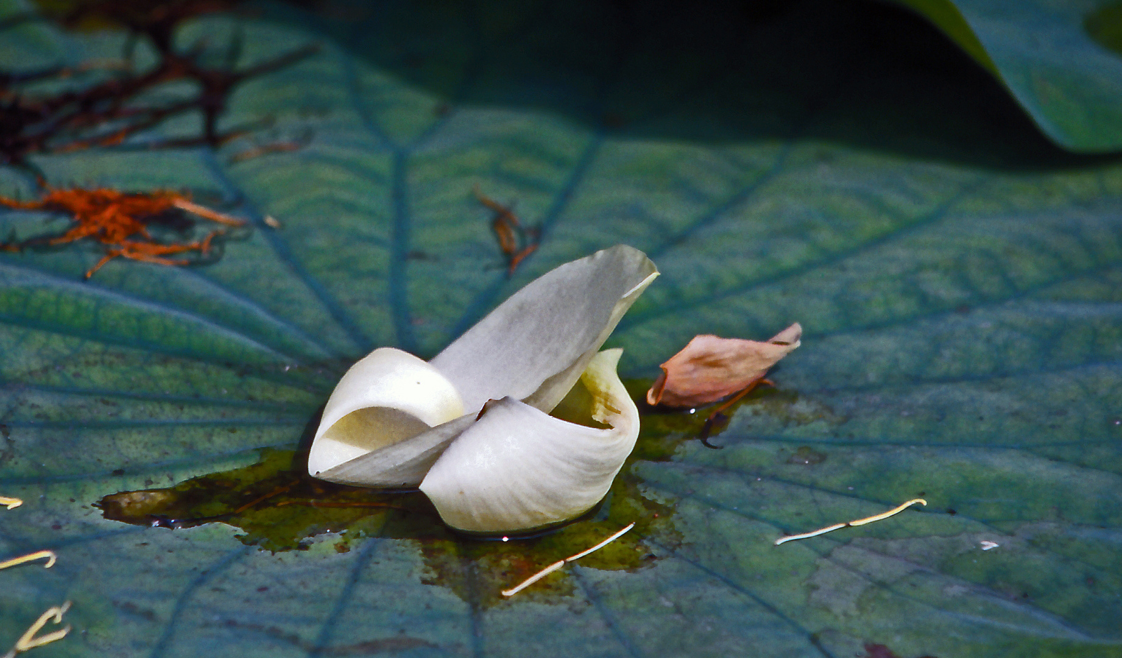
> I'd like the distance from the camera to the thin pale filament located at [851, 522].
around 29.7 cm
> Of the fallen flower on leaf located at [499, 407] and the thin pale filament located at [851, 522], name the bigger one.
the fallen flower on leaf
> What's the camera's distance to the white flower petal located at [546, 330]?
around 31.0 cm
